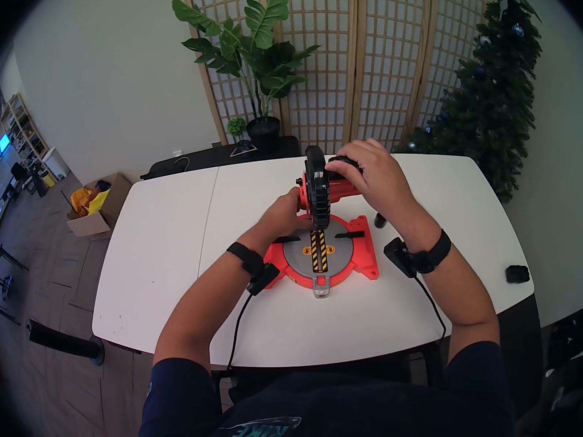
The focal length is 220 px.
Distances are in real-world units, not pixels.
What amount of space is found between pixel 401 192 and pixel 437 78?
4.239 feet

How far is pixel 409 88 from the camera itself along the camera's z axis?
1031 millimetres

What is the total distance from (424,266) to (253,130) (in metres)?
1.08

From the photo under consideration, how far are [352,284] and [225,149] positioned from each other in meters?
1.19

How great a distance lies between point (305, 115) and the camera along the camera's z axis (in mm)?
1191

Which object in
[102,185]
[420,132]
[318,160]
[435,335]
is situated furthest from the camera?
[102,185]

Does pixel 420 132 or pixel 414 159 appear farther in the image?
pixel 420 132

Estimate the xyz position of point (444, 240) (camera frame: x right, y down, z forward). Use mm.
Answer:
(215, 31, 260)

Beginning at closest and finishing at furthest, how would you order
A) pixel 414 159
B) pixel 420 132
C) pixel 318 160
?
pixel 318 160, pixel 414 159, pixel 420 132

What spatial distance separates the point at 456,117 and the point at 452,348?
889 mm

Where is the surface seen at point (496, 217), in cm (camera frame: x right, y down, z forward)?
(66.7, -0.8, 50.0)

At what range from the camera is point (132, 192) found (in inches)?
26.72

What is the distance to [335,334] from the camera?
425 millimetres

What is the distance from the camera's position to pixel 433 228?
0.842 feet

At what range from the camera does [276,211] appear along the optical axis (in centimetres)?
43.1

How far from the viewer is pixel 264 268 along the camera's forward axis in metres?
0.40

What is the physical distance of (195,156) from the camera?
1.31m

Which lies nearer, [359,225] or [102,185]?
[359,225]

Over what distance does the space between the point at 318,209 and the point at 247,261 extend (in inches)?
5.70

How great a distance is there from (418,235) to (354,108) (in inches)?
44.38

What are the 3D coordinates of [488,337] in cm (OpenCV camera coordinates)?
(28.7, 17.4, 19.3)

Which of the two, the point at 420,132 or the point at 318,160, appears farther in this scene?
the point at 420,132

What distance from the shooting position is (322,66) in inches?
37.77
